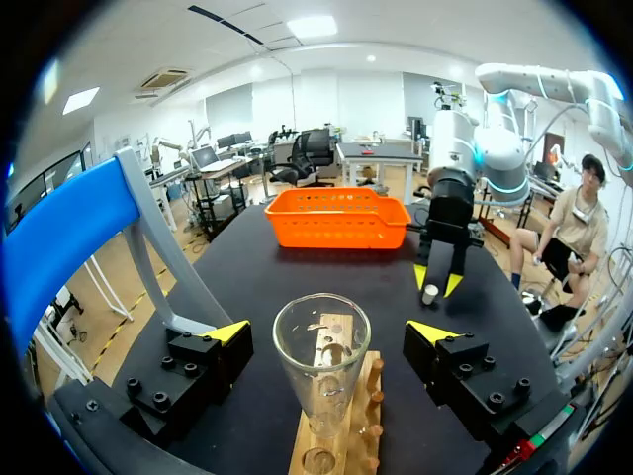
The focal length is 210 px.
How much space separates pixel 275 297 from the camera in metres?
0.33

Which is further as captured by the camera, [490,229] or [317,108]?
[317,108]

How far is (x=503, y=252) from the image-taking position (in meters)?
1.59

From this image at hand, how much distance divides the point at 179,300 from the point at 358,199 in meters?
0.46

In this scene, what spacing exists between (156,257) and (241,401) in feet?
8.14

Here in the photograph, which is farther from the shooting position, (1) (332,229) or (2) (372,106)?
(2) (372,106)

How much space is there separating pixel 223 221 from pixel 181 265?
2.40 metres

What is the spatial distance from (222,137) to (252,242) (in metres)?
6.00

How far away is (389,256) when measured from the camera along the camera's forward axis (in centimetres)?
40.6

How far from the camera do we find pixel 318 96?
13.290 feet

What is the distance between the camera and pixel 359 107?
13.514 ft

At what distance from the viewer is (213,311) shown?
0.681 feet

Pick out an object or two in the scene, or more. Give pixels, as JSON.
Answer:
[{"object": "clear test tube", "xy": [321, 367]}]

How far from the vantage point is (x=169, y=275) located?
1.56m

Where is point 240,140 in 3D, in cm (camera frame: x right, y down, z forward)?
(-226.1, -282.6, 468.8)

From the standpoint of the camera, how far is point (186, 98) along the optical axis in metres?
3.46

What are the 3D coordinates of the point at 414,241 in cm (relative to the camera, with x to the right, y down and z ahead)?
(20.0, -1.2, 44.8)

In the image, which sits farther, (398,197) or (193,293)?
(398,197)
